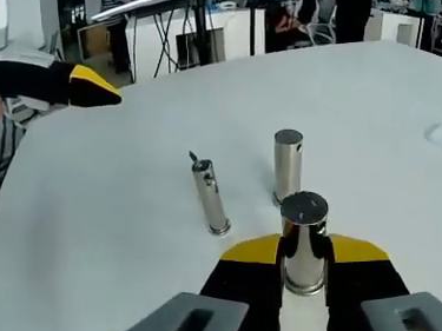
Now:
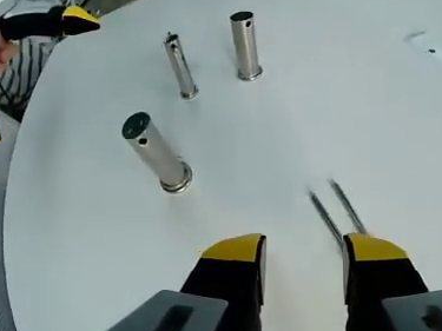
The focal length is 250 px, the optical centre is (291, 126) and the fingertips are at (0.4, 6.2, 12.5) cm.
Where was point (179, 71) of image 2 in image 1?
[210, 204]
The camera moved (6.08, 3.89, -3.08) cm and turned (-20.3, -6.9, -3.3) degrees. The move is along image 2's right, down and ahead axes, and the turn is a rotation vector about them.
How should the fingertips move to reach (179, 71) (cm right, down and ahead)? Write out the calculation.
Match in image 1: (210, 204)
Lens distortion: too large to triangulate
Depth: about 19.7 cm
Right of the camera: about -9.7 cm
Down from the camera: about -4.8 cm
From the fingertips = (right, down, depth) - fingertips = (-9.7, -4.8, 19.7) - (0.4, 6.2, 12.5) = (-10.1, -11.0, 7.2) cm
Would the fingertips close on that exact spot? no
